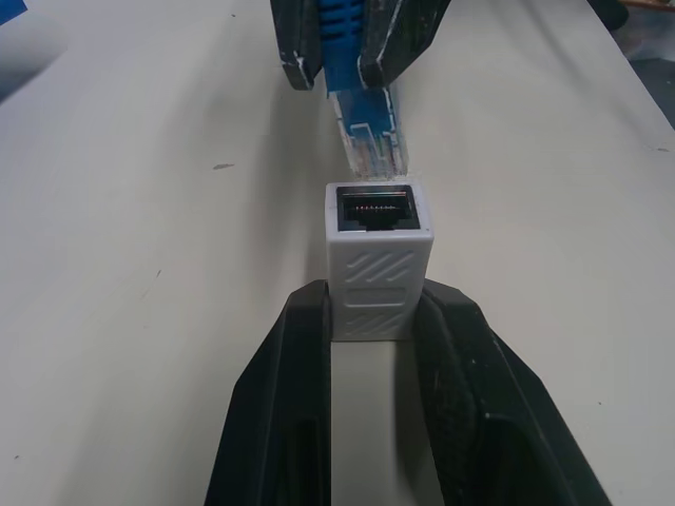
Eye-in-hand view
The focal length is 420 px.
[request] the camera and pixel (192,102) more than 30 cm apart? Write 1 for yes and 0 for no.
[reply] 0
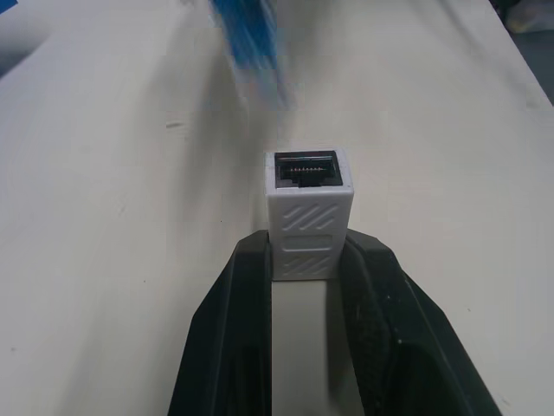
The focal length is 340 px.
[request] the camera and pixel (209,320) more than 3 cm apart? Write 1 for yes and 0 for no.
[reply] 1
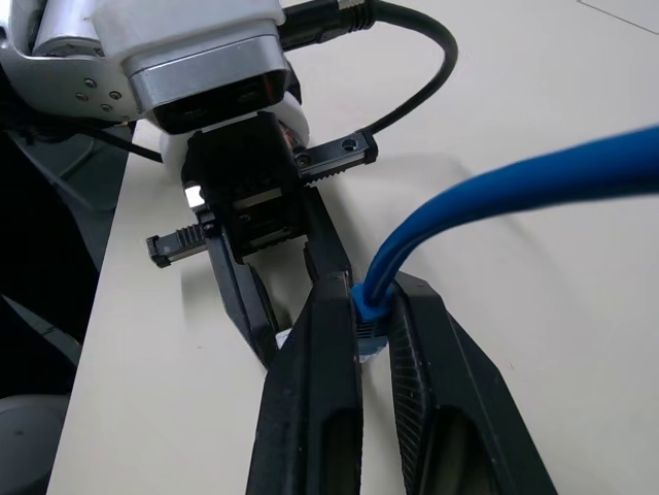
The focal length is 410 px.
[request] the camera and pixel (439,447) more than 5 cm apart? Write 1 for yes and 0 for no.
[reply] 1
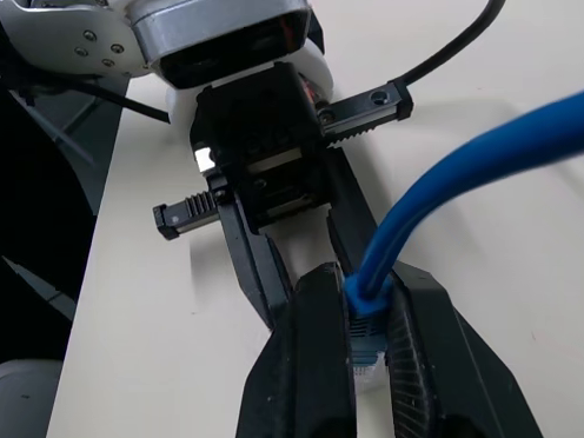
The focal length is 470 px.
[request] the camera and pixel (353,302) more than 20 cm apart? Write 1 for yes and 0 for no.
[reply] 0
